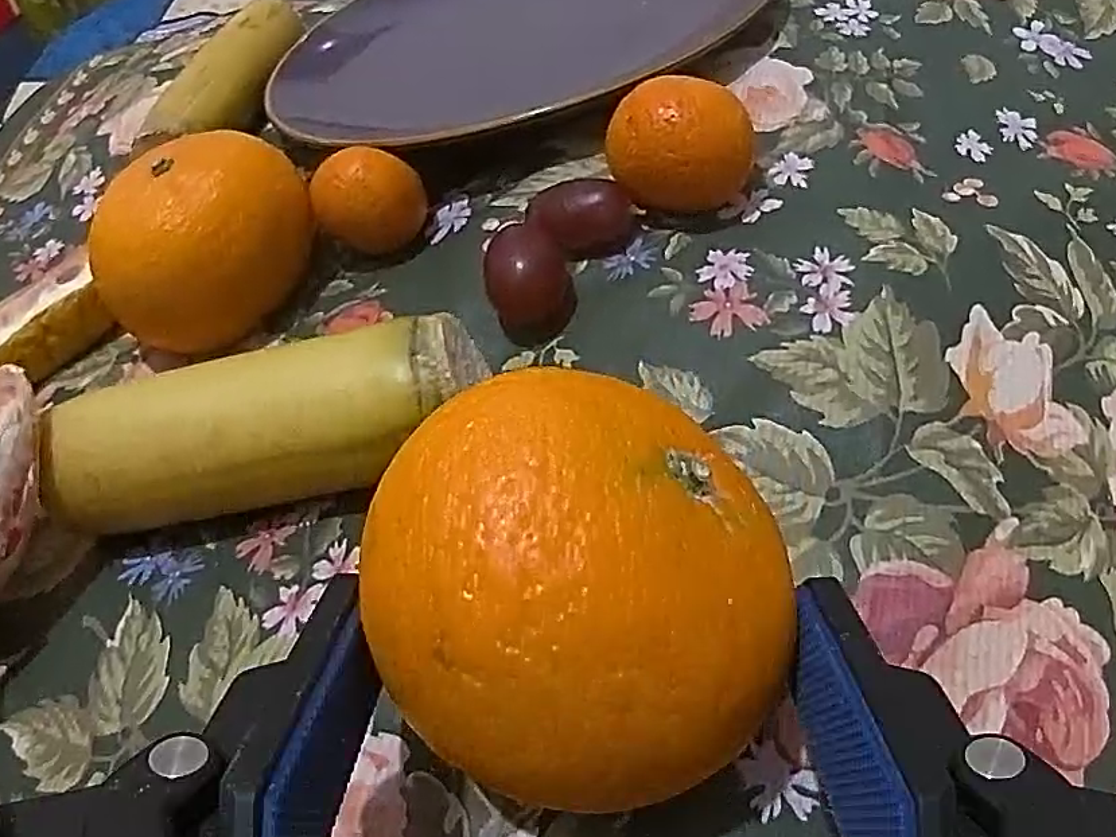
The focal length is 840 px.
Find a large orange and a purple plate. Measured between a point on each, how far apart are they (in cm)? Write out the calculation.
Large orange: at (576, 579), depth ≈ 9.0 cm
Purple plate: at (509, 31), depth ≈ 30.4 cm
Offset across the image ≈ 16.4 cm
Depth offset = 30.4 − 9.0 = 21.4 cm
Straight-line distance = √(offset across the image² + depth offset²) = √(16.4² + 21.4²) = 27.0 cm
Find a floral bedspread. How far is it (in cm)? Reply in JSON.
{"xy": [1070, 342], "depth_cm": 16.9}
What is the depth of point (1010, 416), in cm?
15.8
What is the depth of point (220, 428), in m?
0.16
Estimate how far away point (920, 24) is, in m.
0.25
